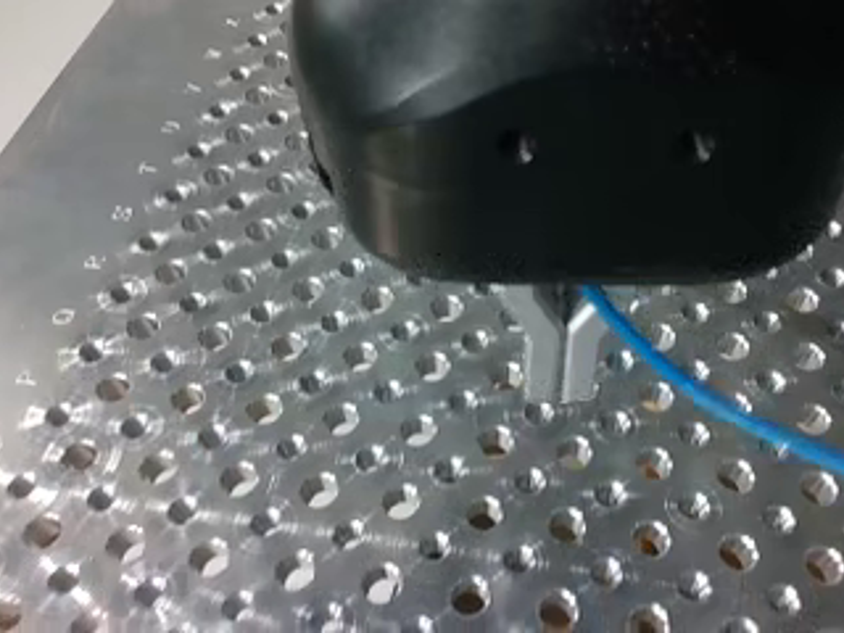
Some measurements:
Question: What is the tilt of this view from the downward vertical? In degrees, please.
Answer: 36

